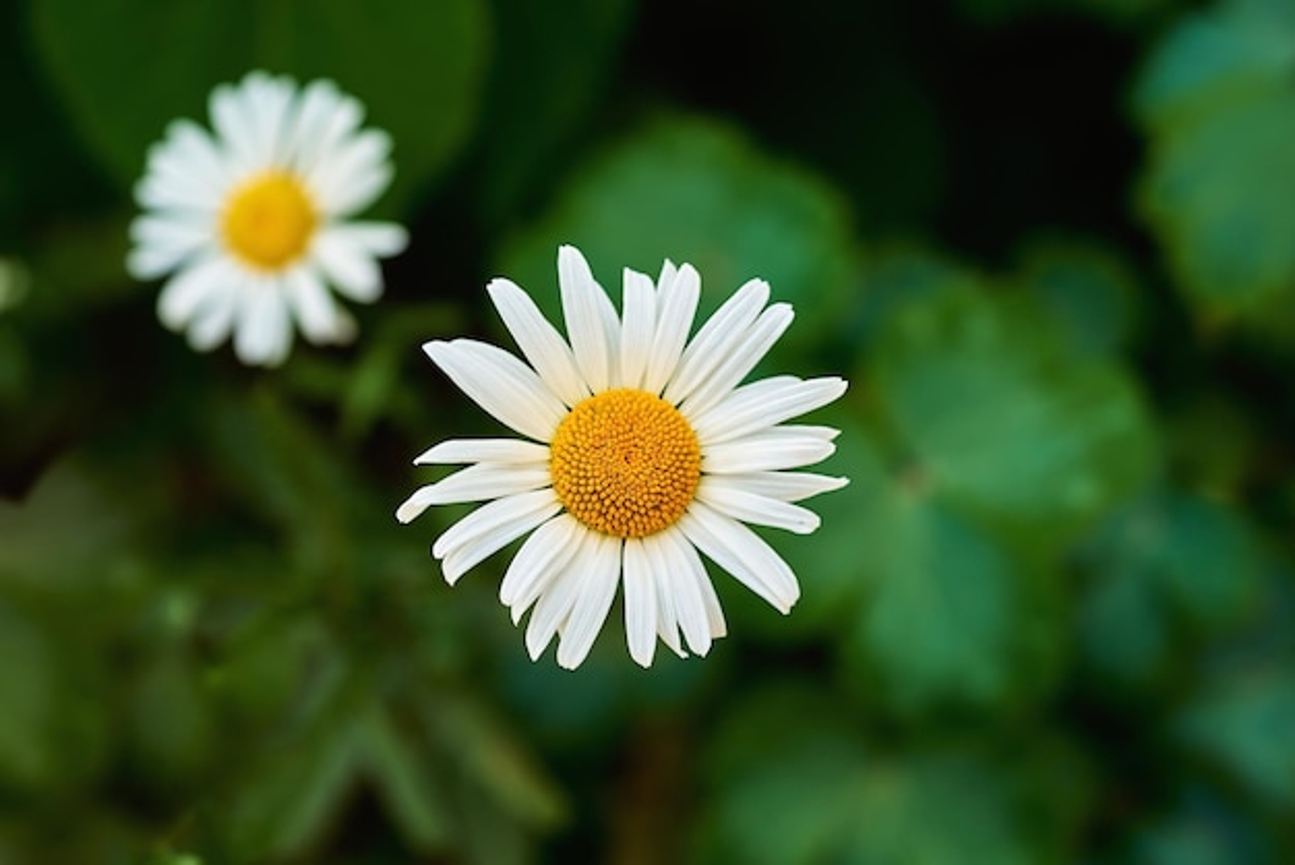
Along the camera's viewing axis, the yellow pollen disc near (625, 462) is 8.5 in out.
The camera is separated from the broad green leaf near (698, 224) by 13.9 in.
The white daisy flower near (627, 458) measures 1.7 in across.
